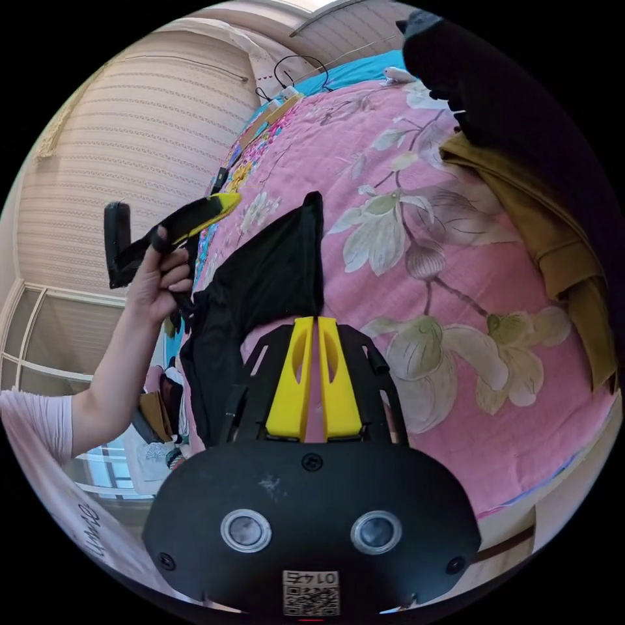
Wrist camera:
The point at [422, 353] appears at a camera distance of 0.12 metres.
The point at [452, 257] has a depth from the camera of 0.11 metres.
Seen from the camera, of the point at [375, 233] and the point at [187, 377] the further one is the point at [187, 377].
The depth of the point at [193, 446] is 0.62 metres.
